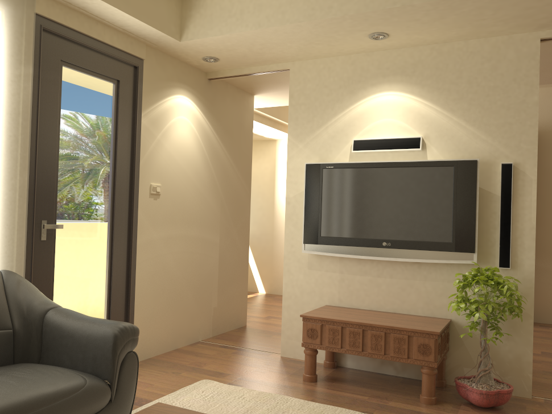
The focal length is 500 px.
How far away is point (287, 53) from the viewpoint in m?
4.24

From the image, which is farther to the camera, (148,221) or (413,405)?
(148,221)

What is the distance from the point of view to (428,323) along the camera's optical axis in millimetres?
3598

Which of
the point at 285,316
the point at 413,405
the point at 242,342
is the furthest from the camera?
the point at 242,342

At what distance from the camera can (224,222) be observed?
5.23 metres

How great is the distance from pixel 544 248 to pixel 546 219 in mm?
369

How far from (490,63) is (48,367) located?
3.50 meters

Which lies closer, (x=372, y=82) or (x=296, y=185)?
(x=372, y=82)

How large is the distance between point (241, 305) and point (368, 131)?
2.50m

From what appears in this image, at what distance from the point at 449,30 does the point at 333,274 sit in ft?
6.82

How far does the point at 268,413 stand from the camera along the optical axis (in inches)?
122

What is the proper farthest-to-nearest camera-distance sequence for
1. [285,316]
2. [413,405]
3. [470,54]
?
[285,316]
[470,54]
[413,405]

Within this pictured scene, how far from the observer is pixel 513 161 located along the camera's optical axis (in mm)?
3636

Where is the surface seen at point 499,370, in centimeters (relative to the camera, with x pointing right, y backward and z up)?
(161, -362, -118)

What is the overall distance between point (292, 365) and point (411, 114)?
7.38ft

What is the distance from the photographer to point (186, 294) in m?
4.68

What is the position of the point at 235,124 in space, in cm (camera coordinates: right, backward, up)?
(-43, -539, 88)

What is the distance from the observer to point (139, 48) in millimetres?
4052

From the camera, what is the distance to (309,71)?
4.40m

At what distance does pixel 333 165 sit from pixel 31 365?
262 centimetres

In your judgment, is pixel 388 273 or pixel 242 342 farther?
pixel 242 342

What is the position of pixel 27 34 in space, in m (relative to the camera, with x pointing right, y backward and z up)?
(-1.55, -3.16, 1.08)

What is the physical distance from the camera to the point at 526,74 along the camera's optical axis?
3621 millimetres
